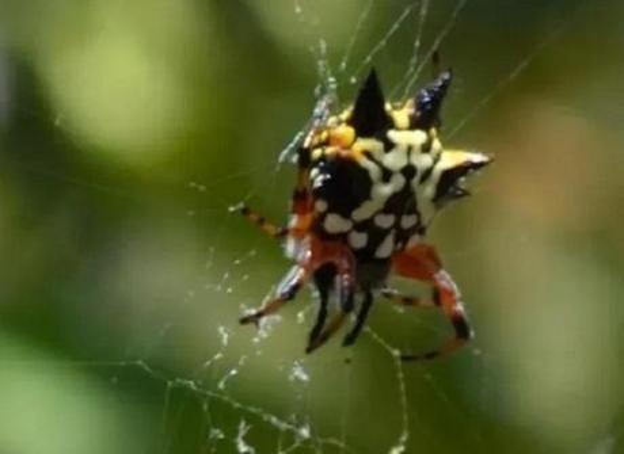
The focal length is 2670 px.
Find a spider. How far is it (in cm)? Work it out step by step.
Location: (372, 210)
Edge pixels: (315, 348), (440, 72)
Size in pixels = √((440 − 315)² + (348 − 72)²) = 303 px
True size ≈ 1.1 cm
Distance from the camera = focal length × true size / size in pixels = 2670 × 1.1 / 303 = 9.7 cm
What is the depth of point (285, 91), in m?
0.119
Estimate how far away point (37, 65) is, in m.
0.115
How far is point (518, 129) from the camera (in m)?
0.131
